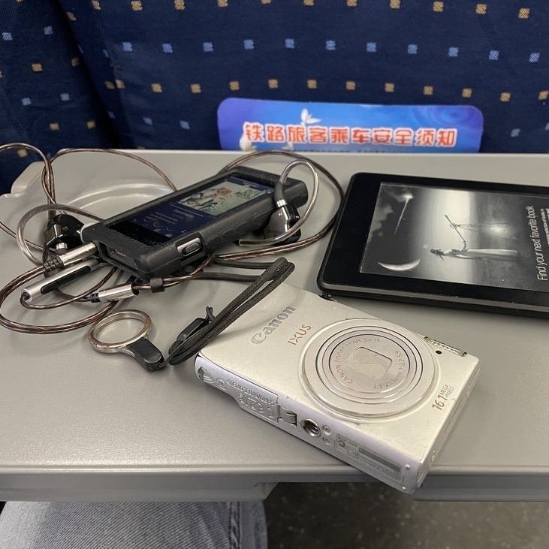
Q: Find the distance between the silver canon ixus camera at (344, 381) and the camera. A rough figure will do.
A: It's roughly 24 cm from the lens.
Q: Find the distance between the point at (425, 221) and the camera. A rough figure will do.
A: It's roughly 33 cm from the lens.
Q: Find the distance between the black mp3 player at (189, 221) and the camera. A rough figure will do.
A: It's roughly 31 cm from the lens.
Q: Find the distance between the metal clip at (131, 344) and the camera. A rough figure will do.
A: It's roughly 27 cm from the lens.
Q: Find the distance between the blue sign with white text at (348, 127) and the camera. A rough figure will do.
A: It's roughly 41 cm from the lens.
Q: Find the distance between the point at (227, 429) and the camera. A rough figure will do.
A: It's roughly 25 cm from the lens.
